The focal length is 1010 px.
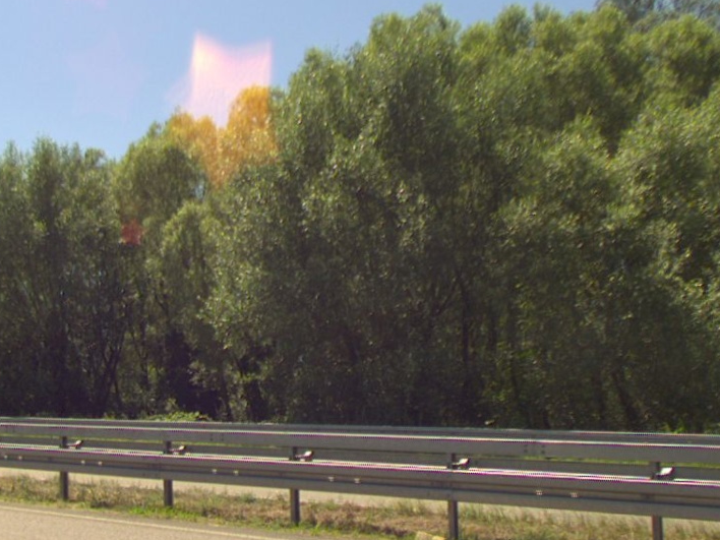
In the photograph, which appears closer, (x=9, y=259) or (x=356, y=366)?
(x=356, y=366)

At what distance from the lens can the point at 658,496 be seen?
31.3 feet

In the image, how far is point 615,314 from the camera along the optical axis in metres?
29.9

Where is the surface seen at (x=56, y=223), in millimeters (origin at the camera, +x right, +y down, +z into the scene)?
(-12015, -1914, 39400)

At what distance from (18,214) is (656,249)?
23.8 metres

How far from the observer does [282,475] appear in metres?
11.5

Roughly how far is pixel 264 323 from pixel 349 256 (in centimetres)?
429

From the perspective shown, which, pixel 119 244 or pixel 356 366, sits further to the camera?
pixel 119 244

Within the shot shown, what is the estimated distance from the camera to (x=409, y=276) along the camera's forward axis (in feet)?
96.4

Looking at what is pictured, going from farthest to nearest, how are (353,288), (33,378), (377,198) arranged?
(33,378) > (353,288) > (377,198)

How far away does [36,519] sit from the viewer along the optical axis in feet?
37.6

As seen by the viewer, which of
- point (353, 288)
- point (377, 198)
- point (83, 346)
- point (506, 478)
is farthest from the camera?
point (83, 346)

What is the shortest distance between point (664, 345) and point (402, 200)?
7734 millimetres

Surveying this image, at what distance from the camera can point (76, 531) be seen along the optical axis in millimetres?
10421

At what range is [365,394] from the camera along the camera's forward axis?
98.1 feet

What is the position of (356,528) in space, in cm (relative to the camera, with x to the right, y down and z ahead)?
(-3, 274, 1113)

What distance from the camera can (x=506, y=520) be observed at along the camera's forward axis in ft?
36.9

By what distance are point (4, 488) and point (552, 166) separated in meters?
19.4

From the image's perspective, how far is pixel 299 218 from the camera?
29.2 metres

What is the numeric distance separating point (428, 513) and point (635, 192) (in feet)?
62.9

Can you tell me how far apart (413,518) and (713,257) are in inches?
825

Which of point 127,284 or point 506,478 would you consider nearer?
point 506,478

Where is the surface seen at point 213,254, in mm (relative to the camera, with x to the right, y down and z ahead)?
(-5280, -557, 36366)
